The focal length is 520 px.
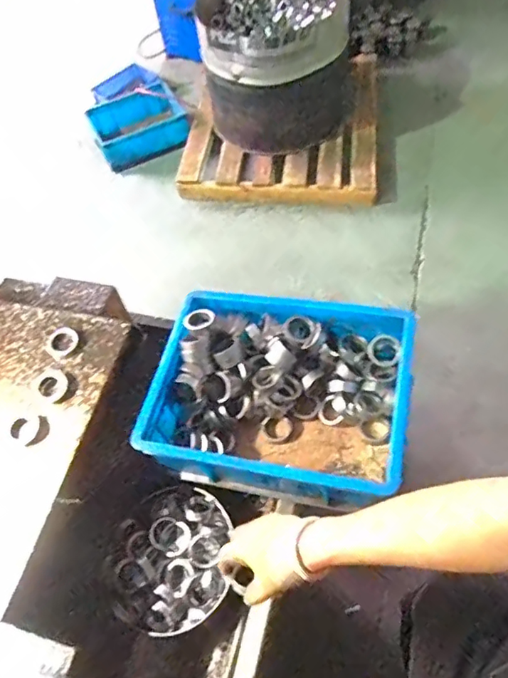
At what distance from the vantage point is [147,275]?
5.242ft

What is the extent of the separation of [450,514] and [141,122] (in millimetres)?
2318

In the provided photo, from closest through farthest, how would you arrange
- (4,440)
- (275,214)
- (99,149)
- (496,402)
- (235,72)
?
1. (4,440)
2. (496,402)
3. (235,72)
4. (275,214)
5. (99,149)

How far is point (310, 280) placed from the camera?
204.3cm

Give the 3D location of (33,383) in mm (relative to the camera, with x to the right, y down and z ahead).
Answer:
(-315, 64, 737)

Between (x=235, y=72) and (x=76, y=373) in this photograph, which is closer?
(x=76, y=373)

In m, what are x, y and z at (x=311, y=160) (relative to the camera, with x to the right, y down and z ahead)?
(0.231, -0.710, 2.056)

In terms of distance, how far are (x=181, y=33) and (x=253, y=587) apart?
101.31 inches

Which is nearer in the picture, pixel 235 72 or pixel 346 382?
pixel 346 382

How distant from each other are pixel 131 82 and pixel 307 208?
43.56 inches

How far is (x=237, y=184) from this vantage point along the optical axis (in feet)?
6.627

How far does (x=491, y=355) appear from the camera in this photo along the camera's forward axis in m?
1.594

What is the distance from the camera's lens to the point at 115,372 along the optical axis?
0.740 metres

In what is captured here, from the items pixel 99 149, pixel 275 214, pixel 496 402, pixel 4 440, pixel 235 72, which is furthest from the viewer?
pixel 99 149

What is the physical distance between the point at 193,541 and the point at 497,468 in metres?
1.069

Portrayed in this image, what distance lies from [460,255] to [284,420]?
128.6 cm

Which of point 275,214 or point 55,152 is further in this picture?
point 55,152

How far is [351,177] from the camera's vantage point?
195.6 centimetres

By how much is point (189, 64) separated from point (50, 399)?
94.44 inches

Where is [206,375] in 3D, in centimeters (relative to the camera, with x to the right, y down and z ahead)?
(-6.9, 5.3, 75.4)

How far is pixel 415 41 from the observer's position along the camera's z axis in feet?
8.226

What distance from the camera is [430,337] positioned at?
160.9 cm

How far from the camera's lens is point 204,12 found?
1.990m
